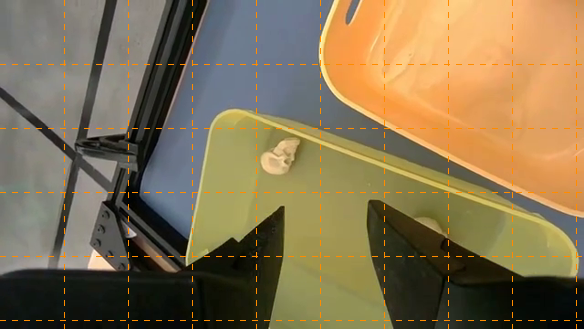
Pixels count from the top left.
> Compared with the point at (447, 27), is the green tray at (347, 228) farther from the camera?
Yes
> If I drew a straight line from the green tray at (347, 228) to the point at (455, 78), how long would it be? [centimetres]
roughly 12.3 cm
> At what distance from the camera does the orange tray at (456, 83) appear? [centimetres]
Its depth is about 17.6 cm.
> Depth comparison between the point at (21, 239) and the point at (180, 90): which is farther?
The point at (21, 239) is more distant.
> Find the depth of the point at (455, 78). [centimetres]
17.6 cm, roughly.
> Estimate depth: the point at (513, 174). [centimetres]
Somewhere near 14.3 cm.
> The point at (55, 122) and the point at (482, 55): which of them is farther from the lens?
Probably the point at (55, 122).
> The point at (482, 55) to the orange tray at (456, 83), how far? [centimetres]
The distance is about 1.9 cm.
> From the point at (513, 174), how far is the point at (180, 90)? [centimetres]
25.4 cm
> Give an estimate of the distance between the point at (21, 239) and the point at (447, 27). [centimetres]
Estimated: 290.0 cm.
